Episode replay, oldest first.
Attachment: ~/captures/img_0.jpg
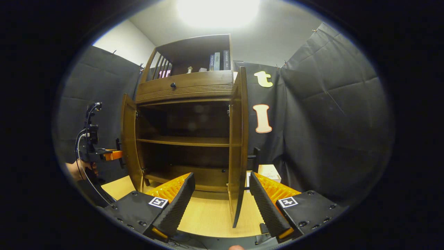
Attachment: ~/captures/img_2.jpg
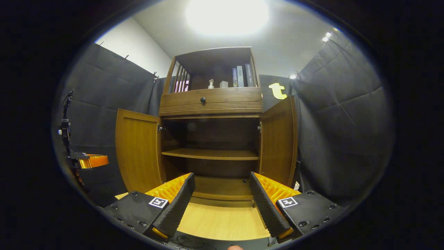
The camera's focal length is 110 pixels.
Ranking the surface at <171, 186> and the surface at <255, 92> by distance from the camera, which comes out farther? surface at <255, 92>
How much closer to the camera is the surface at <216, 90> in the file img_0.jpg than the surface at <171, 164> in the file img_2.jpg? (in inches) 7.1
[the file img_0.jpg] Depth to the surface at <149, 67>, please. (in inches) 21.1
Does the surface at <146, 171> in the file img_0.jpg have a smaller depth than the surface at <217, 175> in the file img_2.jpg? yes
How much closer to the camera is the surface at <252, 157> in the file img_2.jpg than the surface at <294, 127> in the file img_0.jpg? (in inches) 15.7
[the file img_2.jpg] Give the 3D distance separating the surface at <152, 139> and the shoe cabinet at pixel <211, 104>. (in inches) 14.4
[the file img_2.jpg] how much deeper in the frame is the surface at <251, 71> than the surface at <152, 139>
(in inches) 6.7
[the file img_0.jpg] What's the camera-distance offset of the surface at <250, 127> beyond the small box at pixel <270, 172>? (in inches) 17.1
